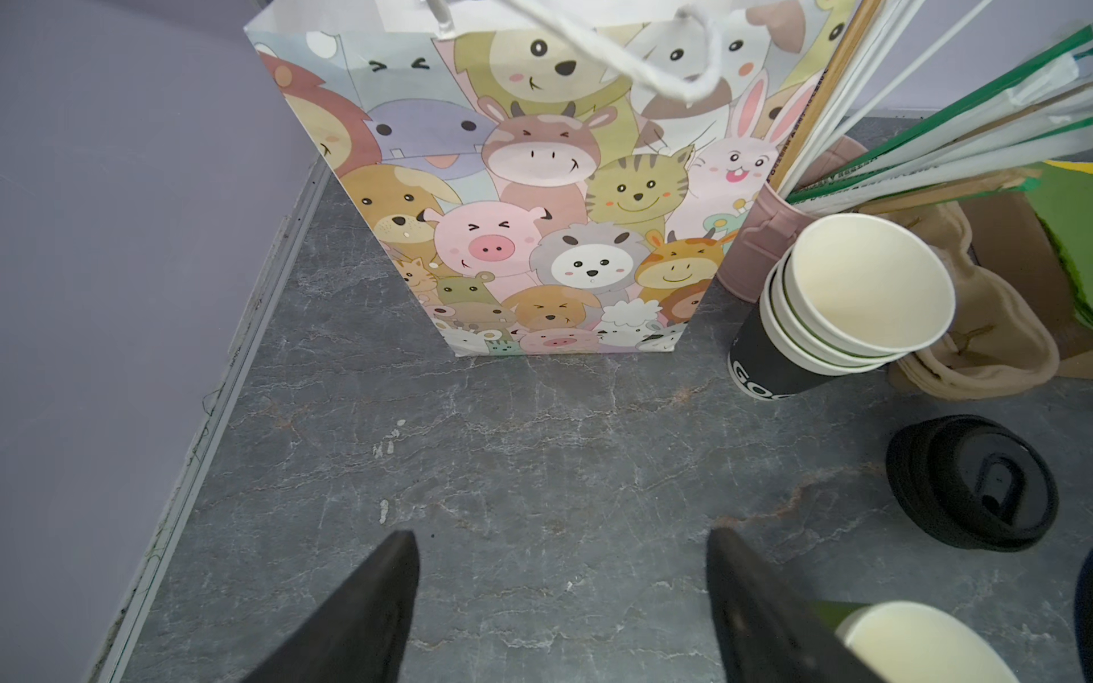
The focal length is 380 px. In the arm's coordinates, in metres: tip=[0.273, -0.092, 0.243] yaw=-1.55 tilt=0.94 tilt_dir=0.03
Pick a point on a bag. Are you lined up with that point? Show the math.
Bag: pixel (552, 169)
Where the gripper would land, going straight down: (554, 551)
Offset right in the image ≈ 0.002 m
Offset up in the image ≈ 0.153 m
Image right, in the arm's axes = (cos(yaw), sin(yaw)) = (cos(-1.55), sin(-1.55)) = (0.021, -1.000)
Image up, in the arm's axes = (-sin(yaw), cos(yaw)) = (1.000, 0.021)
Move = offset right · image right + offset up · image up = 0.002 · (0.021, -1.000) + 0.153 · (1.000, 0.021) = (0.153, 0.001) m
Target = tip + move = (0.273, -0.092) + (0.153, 0.001) = (0.426, -0.091) m
Length of the move = √(0.153² + 0.001²) = 0.153 m
Lined up (within 0.02 m)? 0.153 ≥ 0.02, so no
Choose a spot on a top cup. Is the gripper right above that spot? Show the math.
Top cup: pixel (871, 295)
Where the gripper would land, going straight down: (554, 551)
Offset right in the image ≈ 0.208 m
Offset up in the image ≈ 0.136 m
Image right, in the arm's axes = (cos(yaw), sin(yaw)) = (cos(-1.55), sin(-1.55)) = (0.021, -1.000)
Image up, in the arm's axes = (-sin(yaw), cos(yaw)) = (1.000, 0.021)
Move = offset right · image right + offset up · image up = 0.208 · (0.021, -1.000) + 0.136 · (1.000, 0.021) = (0.140, -0.205) m
Target = tip + move = (0.273, -0.092) + (0.140, -0.205) = (0.413, -0.297) m
Length of the move = √(0.140² + (-0.205)²) = 0.248 m
Lined up (within 0.02 m)? 0.248 ≥ 0.02, so no
